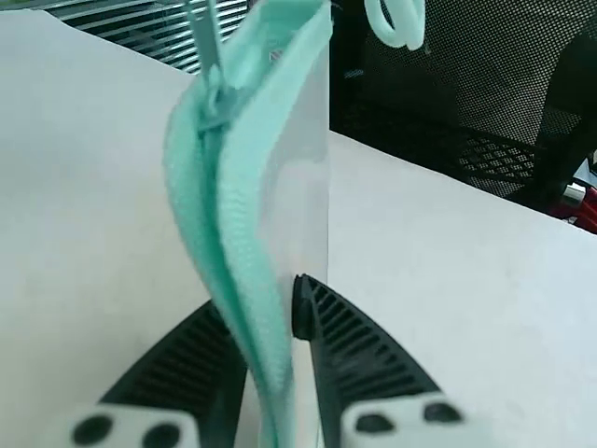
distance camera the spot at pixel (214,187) It's 9.1 cm away.
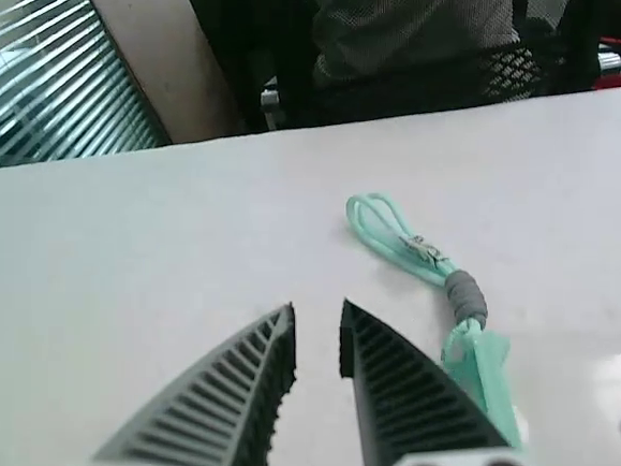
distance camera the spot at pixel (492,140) It's 39.0 cm away.
